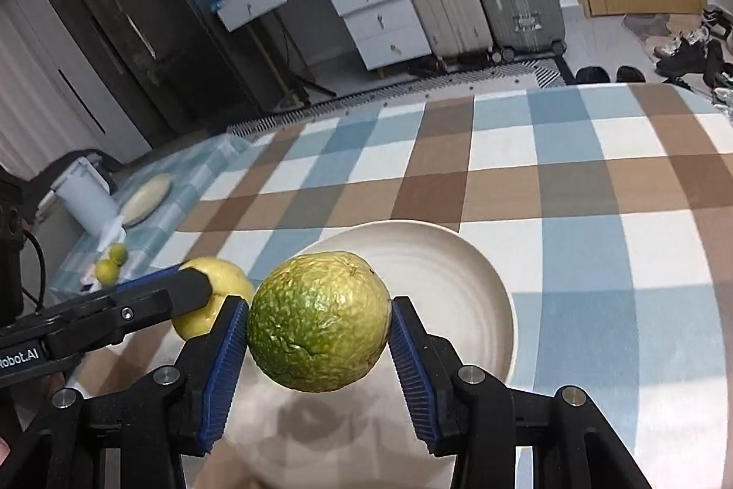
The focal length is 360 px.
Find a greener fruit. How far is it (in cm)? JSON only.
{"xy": [321, 311], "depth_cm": 9.7}
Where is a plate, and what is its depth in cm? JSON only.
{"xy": [347, 447], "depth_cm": 18.1}
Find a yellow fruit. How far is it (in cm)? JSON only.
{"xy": [106, 272], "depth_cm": 67.8}
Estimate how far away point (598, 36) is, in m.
1.221
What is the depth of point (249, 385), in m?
0.234
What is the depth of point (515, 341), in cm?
15.7
